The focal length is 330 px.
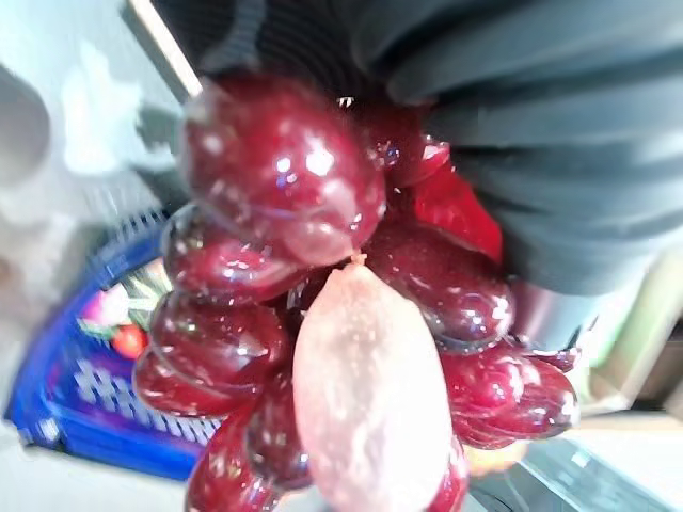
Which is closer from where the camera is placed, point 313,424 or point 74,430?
point 313,424

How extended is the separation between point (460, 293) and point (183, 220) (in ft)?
0.226

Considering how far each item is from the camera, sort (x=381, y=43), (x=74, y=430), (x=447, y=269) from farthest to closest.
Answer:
(x=74, y=430)
(x=447, y=269)
(x=381, y=43)

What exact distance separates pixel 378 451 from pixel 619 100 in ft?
0.234

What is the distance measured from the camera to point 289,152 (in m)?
0.065

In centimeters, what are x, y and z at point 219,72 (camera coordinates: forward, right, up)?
(6.8, -2.6, 4.2)

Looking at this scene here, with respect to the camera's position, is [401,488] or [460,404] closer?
[401,488]

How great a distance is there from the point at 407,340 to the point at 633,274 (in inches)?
1.90

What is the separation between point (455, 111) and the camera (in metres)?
0.060

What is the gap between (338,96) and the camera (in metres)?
0.075

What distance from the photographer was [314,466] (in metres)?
0.070

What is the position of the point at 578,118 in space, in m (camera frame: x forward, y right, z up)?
(0.052, 0.036, 0.025)

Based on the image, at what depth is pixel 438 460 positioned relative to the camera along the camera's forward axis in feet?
0.229

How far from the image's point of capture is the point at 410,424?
0.067 m

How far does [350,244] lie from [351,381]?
0.098 feet

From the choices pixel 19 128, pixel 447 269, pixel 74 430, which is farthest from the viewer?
pixel 19 128

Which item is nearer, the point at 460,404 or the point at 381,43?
the point at 381,43

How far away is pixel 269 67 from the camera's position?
67mm

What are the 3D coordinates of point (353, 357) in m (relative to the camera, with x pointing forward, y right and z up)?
(0.072, 0.001, -0.017)

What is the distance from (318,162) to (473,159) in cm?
3.1

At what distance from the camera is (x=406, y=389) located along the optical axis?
0.224 feet

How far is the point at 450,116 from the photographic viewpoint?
0.200 ft
